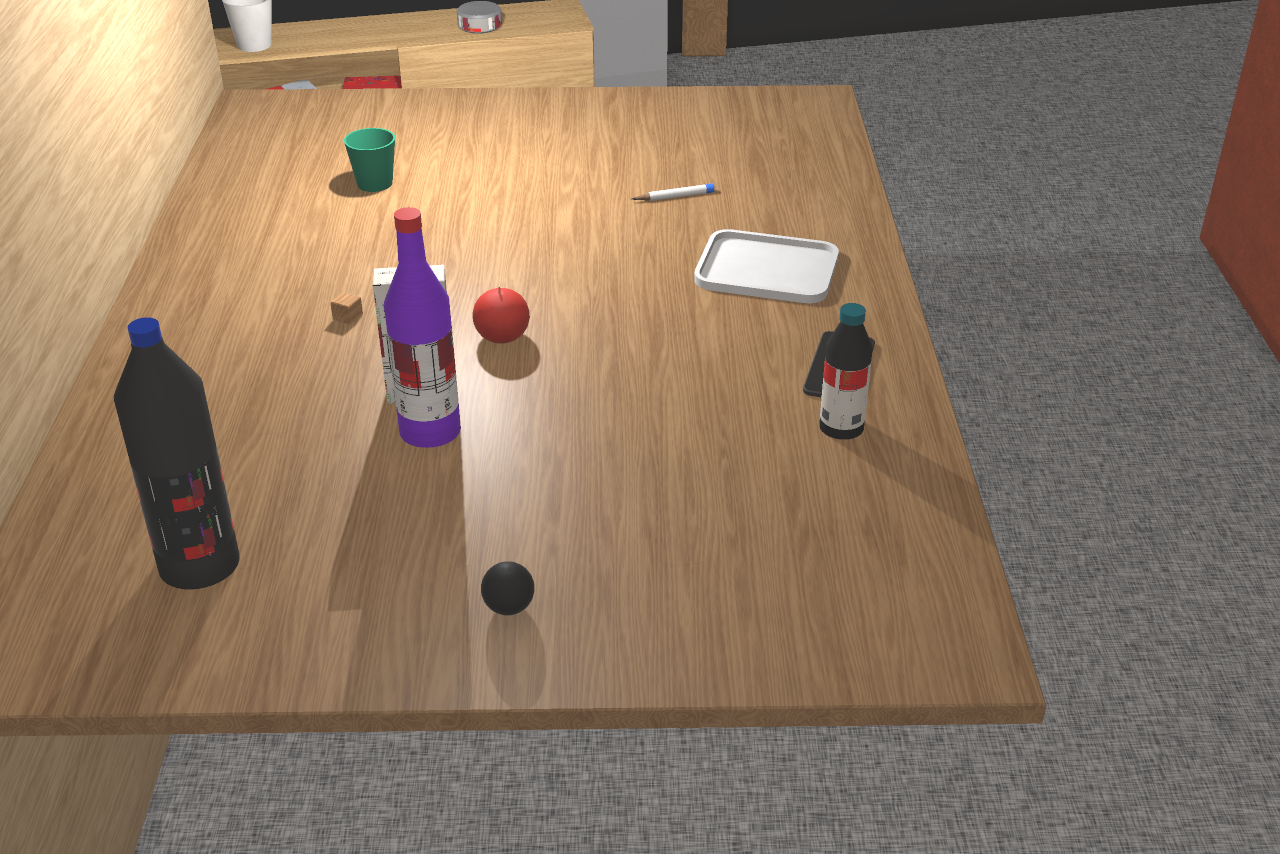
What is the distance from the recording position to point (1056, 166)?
390.0cm

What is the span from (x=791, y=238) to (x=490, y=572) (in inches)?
34.00

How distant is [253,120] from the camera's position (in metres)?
2.57

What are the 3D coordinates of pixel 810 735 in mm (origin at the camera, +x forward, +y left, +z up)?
(2334, -266, -481)

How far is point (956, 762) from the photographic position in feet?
7.51

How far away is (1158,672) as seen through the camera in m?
2.44

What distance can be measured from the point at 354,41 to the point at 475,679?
1.67 meters

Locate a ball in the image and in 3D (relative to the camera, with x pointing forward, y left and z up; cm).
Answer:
(507, 588), at (155.2, 13.8, -16.8)

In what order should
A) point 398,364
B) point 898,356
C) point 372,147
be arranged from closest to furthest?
point 398,364 < point 898,356 < point 372,147

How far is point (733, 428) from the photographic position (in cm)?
185.5

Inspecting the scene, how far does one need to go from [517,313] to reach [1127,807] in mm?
1164

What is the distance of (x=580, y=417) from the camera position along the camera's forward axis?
6.149 ft

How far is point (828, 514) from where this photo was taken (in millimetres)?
1721

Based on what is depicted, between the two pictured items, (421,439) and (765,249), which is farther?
(765,249)

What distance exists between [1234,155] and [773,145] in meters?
1.44

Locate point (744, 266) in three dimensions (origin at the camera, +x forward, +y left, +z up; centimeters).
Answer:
(216.7, -15.1, 23.3)

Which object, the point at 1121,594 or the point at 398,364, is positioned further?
the point at 1121,594

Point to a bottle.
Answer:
(846,375)

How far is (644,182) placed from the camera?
2385 mm
